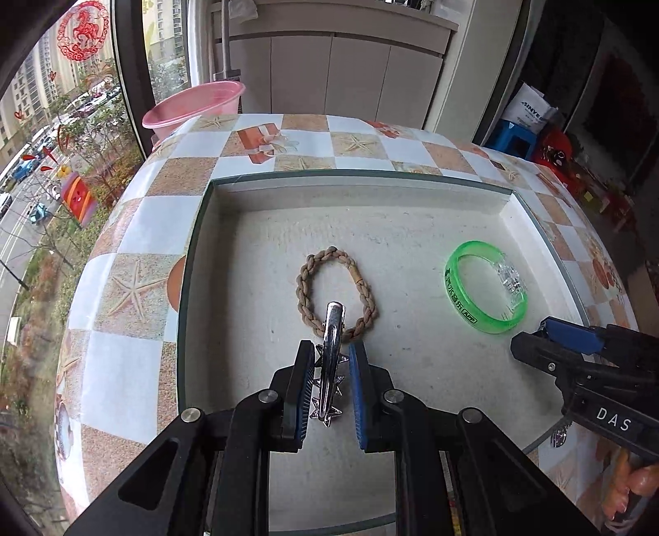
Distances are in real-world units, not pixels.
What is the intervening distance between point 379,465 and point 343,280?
114 millimetres

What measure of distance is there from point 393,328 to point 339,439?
0.072 meters

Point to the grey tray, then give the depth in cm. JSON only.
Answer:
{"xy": [193, 263], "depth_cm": 12.6}

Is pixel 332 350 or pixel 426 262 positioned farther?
pixel 426 262

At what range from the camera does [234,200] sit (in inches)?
6.88

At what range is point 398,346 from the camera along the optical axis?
14.4 centimetres

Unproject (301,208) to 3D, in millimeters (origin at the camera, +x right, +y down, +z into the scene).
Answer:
(-24, -58, 195)

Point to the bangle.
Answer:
[486,297]

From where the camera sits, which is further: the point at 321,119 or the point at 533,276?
the point at 321,119

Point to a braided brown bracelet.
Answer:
(335, 295)

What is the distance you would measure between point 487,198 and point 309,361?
23.3 cm

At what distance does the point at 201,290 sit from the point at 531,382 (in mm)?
236

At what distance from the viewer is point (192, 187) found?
0.654ft

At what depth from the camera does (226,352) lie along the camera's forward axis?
13.2 cm

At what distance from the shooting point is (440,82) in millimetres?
951

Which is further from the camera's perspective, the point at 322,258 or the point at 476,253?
the point at 476,253

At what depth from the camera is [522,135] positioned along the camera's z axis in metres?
1.057

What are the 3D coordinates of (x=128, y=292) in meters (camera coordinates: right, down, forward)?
(-0.144, 0.007, 0.137)

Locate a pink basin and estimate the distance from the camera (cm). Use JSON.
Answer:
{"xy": [193, 103], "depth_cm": 72.8}

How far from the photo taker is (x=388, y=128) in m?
0.309

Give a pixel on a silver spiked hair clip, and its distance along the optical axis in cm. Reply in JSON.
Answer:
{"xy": [330, 349], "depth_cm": 11.7}

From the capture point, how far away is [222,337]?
0.136 m
